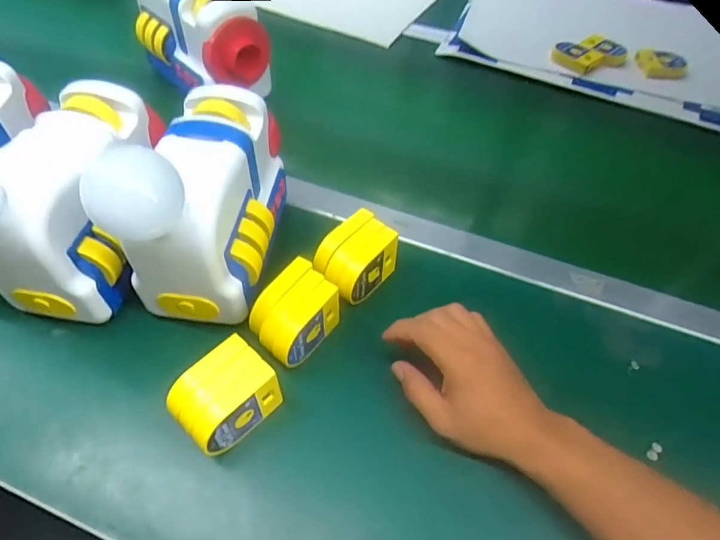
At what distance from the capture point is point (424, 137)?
5.824 feet

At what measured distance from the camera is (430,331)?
0.36 m

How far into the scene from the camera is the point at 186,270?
370mm

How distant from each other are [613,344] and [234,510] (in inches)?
17.77

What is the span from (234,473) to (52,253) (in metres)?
0.33

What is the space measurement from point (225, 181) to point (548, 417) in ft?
1.01

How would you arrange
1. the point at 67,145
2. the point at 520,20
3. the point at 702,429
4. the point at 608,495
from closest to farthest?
the point at 608,495, the point at 67,145, the point at 702,429, the point at 520,20

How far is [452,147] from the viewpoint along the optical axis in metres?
1.80

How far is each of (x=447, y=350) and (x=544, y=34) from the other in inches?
42.36

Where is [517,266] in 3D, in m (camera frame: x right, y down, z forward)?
(0.166, -0.003, 0.496)

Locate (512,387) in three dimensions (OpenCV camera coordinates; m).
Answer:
(0.115, 0.088, 0.353)

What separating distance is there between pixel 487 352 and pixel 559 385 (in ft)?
0.62

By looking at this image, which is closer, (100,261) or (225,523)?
(100,261)

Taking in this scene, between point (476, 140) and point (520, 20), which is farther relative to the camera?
point (476, 140)

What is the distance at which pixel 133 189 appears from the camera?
302mm

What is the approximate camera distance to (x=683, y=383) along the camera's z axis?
50.3 cm

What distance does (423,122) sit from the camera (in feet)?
5.56

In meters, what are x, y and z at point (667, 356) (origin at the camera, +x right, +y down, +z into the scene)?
(0.319, 0.090, 0.490)

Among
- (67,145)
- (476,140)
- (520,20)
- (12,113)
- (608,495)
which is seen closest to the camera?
(608,495)

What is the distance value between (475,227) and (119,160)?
190.8 cm

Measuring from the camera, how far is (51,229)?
351 millimetres

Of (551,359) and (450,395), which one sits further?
(551,359)

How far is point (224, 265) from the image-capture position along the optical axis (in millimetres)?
385
